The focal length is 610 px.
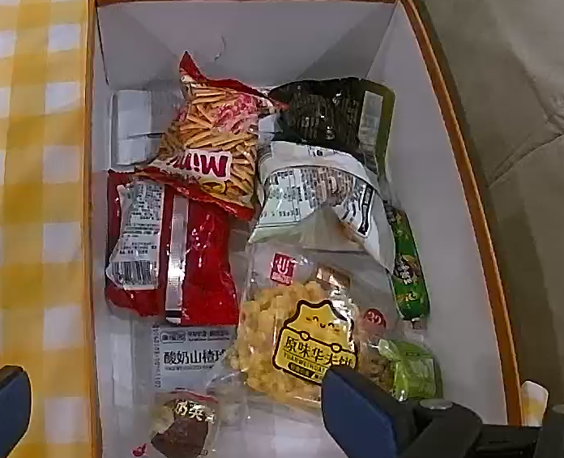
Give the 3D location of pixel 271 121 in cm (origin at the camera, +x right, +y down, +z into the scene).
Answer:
(-0.7, -7.8, 43.7)

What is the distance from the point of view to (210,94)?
37.7cm

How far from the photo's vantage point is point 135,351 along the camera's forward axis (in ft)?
1.161

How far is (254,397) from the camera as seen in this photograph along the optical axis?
0.344m

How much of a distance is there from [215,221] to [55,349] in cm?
13.0

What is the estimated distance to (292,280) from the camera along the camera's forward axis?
1.181 feet

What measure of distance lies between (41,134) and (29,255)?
0.096 meters

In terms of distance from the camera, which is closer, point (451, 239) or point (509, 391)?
point (509, 391)

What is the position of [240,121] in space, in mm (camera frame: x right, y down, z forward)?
(-25, -67, 374)

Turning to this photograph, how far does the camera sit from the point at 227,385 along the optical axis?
1.130 ft

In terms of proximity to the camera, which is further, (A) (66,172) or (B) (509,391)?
(A) (66,172)

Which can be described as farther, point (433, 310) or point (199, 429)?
point (433, 310)

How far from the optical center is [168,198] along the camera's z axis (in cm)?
38.0

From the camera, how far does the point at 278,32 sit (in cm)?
40.2

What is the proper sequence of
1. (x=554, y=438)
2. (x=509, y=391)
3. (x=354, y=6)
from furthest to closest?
(x=354, y=6), (x=509, y=391), (x=554, y=438)

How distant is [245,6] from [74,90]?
152 mm

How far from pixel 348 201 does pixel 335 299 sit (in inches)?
2.35

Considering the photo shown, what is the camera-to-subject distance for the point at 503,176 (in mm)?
639

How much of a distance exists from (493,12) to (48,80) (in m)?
0.495

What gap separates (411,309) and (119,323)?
18.3cm

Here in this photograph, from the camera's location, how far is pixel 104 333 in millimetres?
333

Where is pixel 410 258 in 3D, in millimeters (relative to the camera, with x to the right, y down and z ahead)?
(84, 19, 390)

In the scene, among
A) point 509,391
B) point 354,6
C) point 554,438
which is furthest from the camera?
point 354,6
